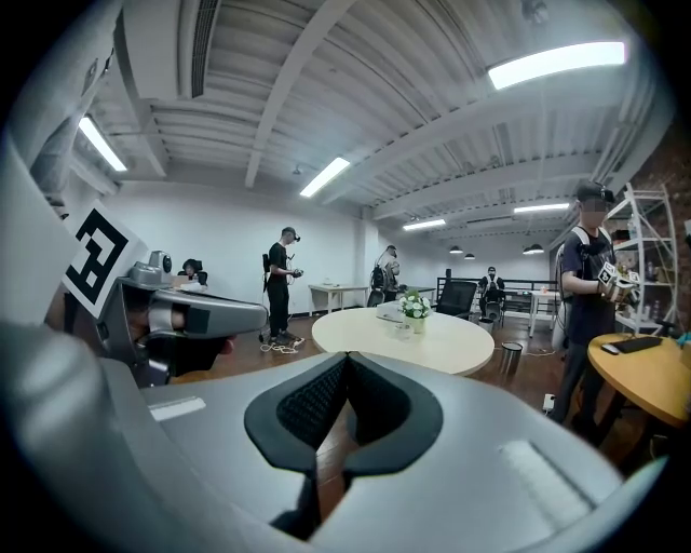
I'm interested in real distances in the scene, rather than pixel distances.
Can you estimate how far the spot at pixel (214, 326) is from the spot at pixel (280, 256)? -> 2.13 metres
Looking at this photo, what's the depth of the spot at pixel (416, 177)? -> 2.90 metres
How much distance separates the camera from the spot at pixel (214, 326)? -> 0.10 metres
How far away does the spot at pixel (280, 290) sit from the point where this was shot? -> 2.08 metres
What is the depth value of the spot at pixel (280, 256)? -> 2.05 metres
If I'm looking through this camera, how far away is the spot at pixel (332, 258)? -> 4.06 metres
How far apart are the spot at pixel (280, 290) and the spot at pixel (332, 258) in real space, point to point? -> 2.12 metres
What's the range from the camera to the spot at pixel (471, 144)? -> 1.69 metres
